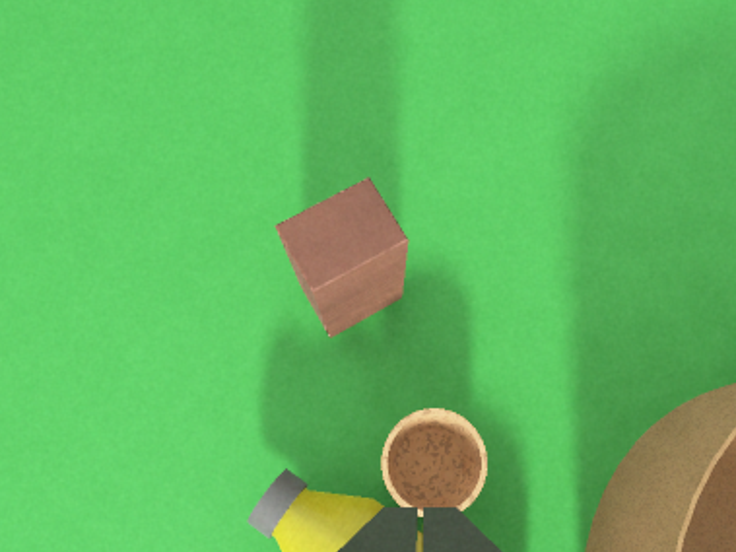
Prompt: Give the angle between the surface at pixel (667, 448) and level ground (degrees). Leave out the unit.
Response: 90

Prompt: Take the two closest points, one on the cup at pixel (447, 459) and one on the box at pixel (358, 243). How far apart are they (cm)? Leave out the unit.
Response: 6

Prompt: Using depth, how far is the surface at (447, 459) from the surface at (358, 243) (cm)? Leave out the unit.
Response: 14

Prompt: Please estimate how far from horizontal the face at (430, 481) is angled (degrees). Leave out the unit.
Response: 0

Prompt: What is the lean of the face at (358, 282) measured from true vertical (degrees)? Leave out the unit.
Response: 0

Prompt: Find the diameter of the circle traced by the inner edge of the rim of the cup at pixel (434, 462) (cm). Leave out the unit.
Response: 5

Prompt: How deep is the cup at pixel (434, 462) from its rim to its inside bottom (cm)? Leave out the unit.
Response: 3

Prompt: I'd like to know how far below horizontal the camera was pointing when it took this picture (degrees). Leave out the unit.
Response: 73

